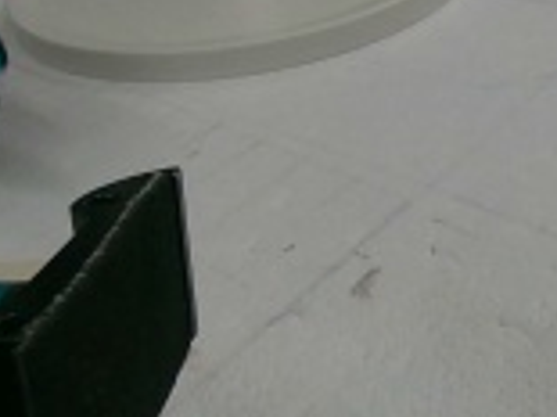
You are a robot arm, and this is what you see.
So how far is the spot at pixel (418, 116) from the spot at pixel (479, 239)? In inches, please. about 2.5in
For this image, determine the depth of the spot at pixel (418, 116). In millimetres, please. about 244mm
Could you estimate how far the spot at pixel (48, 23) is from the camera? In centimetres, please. about 32.8cm
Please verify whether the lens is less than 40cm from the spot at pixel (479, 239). yes
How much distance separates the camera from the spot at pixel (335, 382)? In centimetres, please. about 16.6cm
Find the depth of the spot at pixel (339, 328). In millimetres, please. about 178mm
